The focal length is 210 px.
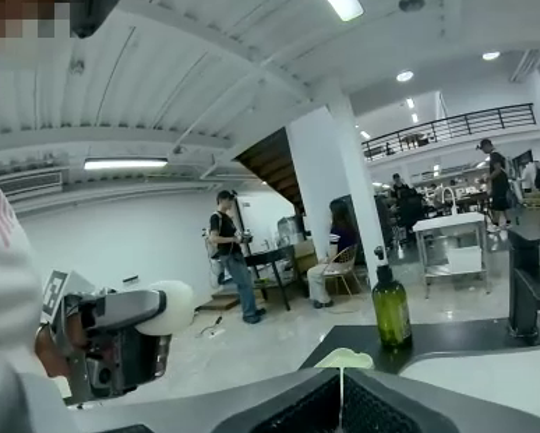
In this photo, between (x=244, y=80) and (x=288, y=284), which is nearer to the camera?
(x=244, y=80)

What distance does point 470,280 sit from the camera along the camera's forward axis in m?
1.587

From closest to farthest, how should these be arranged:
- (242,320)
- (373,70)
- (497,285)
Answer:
1. (497,285)
2. (373,70)
3. (242,320)

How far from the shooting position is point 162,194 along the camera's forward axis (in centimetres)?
463.7

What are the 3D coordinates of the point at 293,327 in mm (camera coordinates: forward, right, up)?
(2165, 212, -1239)

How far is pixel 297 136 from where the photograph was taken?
3.313 meters

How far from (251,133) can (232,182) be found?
7.131 feet

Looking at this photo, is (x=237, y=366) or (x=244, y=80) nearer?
(x=237, y=366)

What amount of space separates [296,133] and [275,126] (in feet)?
1.102

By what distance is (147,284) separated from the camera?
3.891m

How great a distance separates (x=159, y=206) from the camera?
4535 mm

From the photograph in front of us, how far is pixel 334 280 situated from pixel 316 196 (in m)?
1.316

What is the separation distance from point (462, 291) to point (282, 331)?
207.2cm

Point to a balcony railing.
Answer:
(451,129)

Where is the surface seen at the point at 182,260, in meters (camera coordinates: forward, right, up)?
(4.528, -1.890, -0.861)

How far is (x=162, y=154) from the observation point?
3.701 metres

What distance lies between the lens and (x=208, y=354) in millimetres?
2165

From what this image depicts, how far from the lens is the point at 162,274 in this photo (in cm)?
415.5
